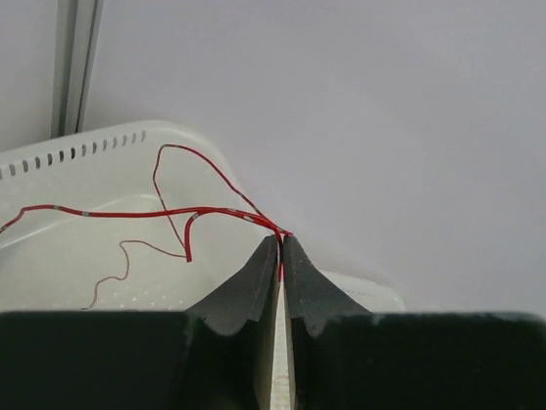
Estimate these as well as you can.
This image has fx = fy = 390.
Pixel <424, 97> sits 14.3 inches from the camera.
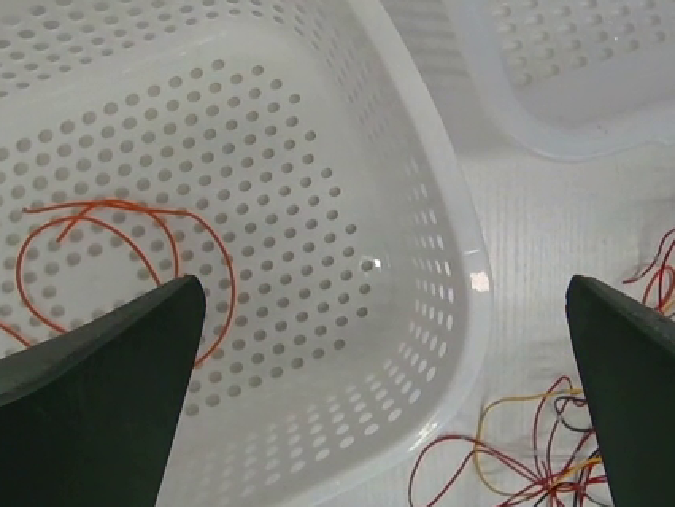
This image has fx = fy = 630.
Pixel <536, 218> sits 13.0 inches from the camera.
